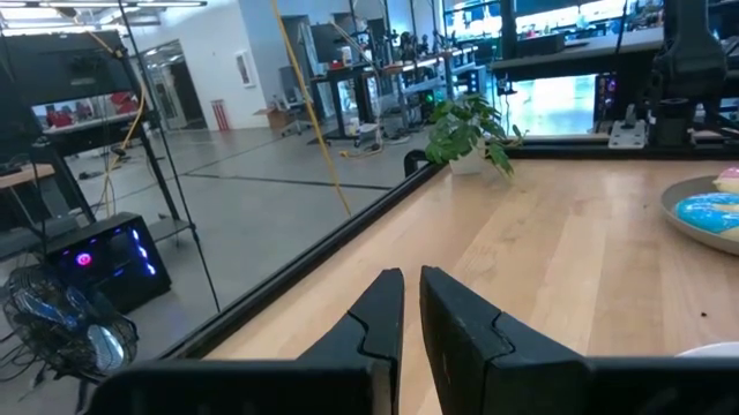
The distance between the camera and the spot at (x=217, y=337) comes out to 37 cm.
In the real scene, the spot at (x=658, y=129) and the spot at (x=685, y=62) are separated by 10 cm, point to point.
Between the spot at (x=198, y=268) and the spot at (x=685, y=62), the nearer to the camera turns out to be the spot at (x=685, y=62).
Measured in 3D, the distance from the spot at (x=39, y=259) to the spot at (x=297, y=32) is 373 cm.
Relative to the camera, the spot at (x=297, y=32) sits at a depth of 440 cm.
The distance from the camera to the spot at (x=329, y=83) exceeds that to the spot at (x=658, y=129) by 338 cm.
